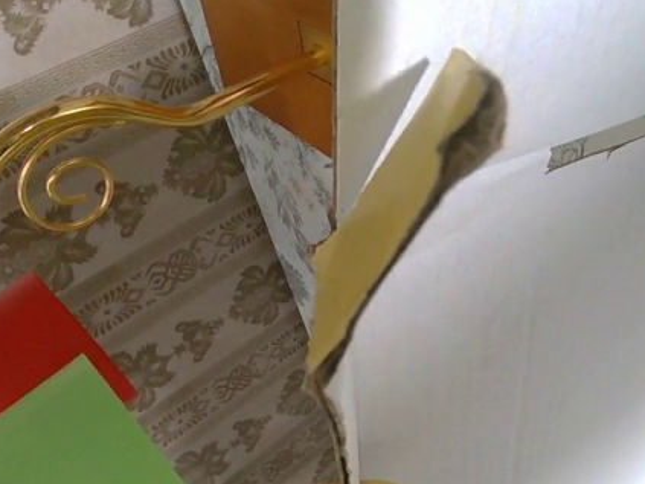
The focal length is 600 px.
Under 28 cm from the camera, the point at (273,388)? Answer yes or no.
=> No.
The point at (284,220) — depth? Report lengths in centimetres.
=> 47.3 cm.
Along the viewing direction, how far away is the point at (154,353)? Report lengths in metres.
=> 0.509 m.
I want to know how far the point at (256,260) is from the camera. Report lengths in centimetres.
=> 54.1 cm.
